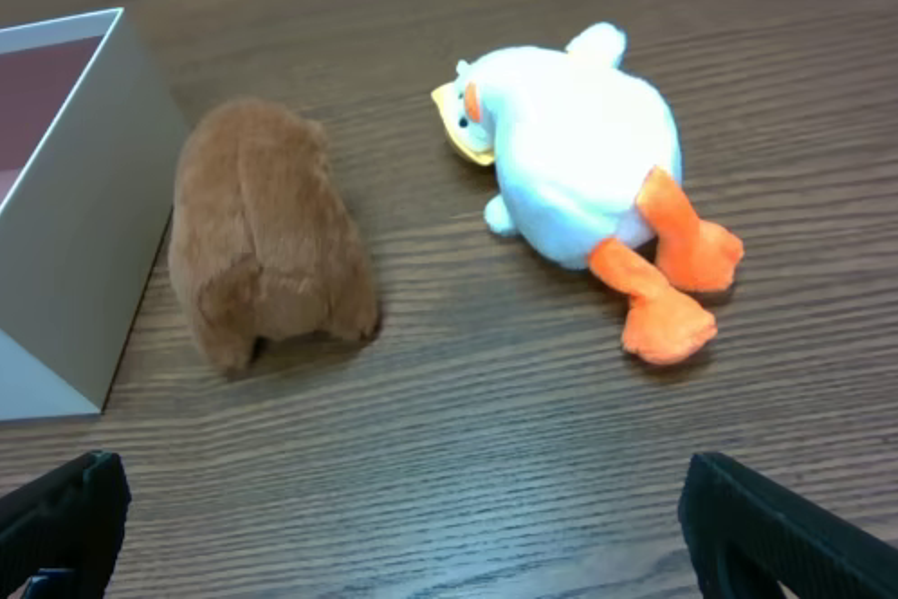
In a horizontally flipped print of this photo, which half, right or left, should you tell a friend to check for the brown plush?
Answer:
right
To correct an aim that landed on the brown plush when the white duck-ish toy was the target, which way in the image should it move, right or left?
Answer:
right
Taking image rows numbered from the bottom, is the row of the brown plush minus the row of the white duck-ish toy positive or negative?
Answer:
negative
